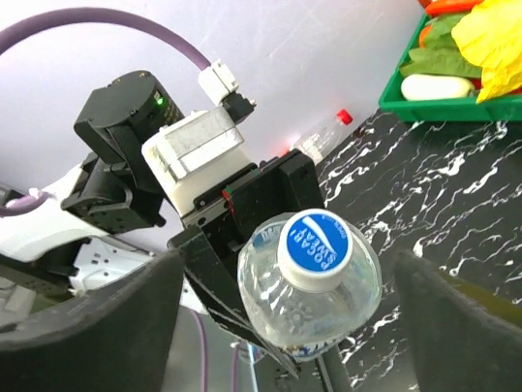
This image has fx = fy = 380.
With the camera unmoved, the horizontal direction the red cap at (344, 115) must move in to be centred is left.
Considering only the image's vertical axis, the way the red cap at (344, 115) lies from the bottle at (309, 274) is up.
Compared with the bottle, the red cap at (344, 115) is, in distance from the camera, farther.
